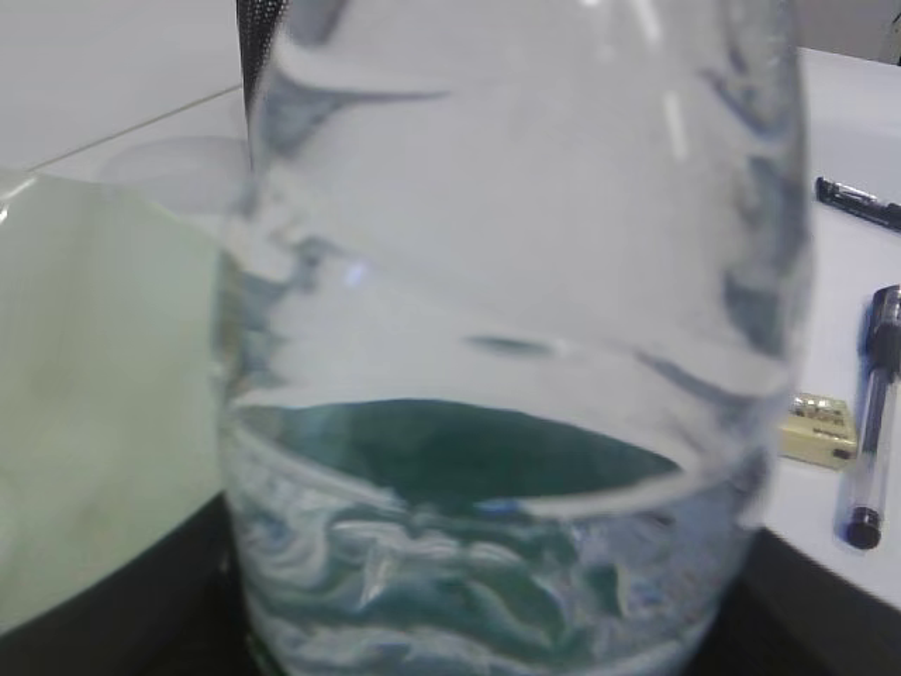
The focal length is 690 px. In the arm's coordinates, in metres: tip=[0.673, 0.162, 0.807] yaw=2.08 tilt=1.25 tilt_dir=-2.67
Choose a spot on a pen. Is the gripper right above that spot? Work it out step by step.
Pen: at (852, 200)
Going straight down, the gripper lands at: (435, 669)
Gap right in the picture ≈ 0.231 m
Gap up in the picture ≈ 0.276 m
Picture right, in the arm's axes = (cos(yaw), sin(yaw)) = (cos(2.08), sin(2.08)) = (-0.487, 0.873)
Picture up, in the arm's axes = (-sin(yaw), cos(yaw)) = (-0.873, -0.487)
Move = gap right × picture right + gap up × picture up = 0.231 × (-0.487, 0.873) + 0.276 × (-0.873, -0.487) = (-0.353, 0.067) m
New position = tip + move = (0.673, 0.162) + (-0.353, 0.067) = (0.320, 0.229) m
Length of the move = √((-0.353)² + 0.067²) = 0.359 m
Lined up (within 0.02 m)? 0.359 ≥ 0.02, so no
